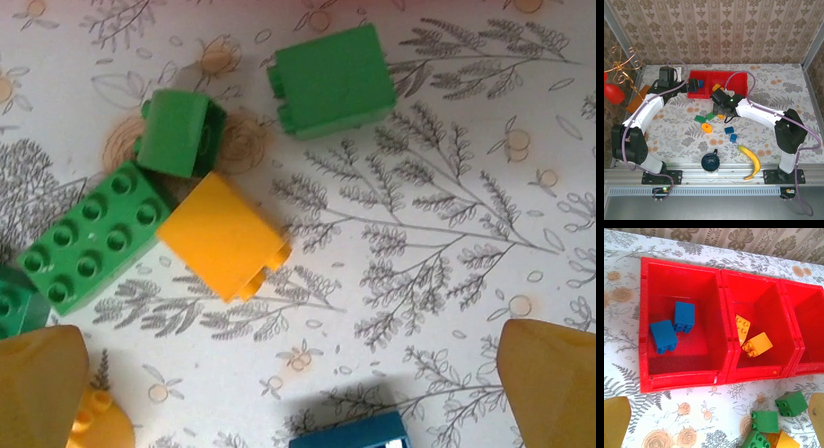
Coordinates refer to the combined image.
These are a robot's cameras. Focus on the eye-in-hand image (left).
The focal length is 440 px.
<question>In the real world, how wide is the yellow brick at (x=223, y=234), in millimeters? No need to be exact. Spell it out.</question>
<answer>Thirty-two millimetres</answer>
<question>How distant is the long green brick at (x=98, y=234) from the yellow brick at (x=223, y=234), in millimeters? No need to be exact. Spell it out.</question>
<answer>Fifty-five millimetres</answer>
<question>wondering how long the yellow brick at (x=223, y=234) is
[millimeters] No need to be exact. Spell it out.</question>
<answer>Forty-five millimetres</answer>
